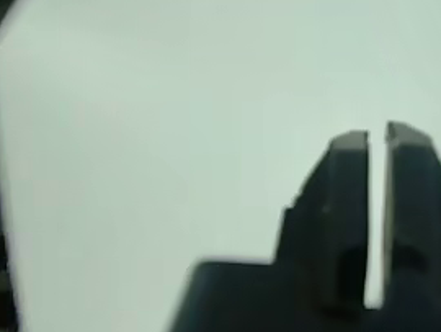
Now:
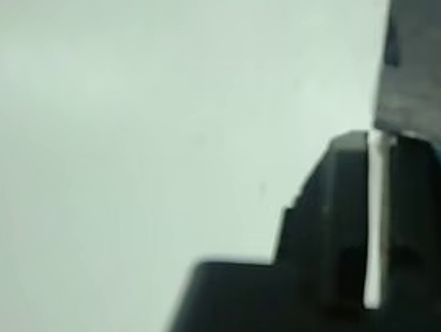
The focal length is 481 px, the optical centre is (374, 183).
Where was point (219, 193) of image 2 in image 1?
out of view
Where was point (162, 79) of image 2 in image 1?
out of view
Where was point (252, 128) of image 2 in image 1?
out of view
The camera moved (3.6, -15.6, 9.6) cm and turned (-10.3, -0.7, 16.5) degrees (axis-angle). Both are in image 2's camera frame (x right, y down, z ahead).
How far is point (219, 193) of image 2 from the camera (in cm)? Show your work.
In image 1: out of view, so can't triangulate
Depth by eye ≈ 15.2 cm
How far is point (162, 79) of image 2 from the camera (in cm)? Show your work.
In image 1: out of view, so can't triangulate
Depth by eye ≈ 15.9 cm
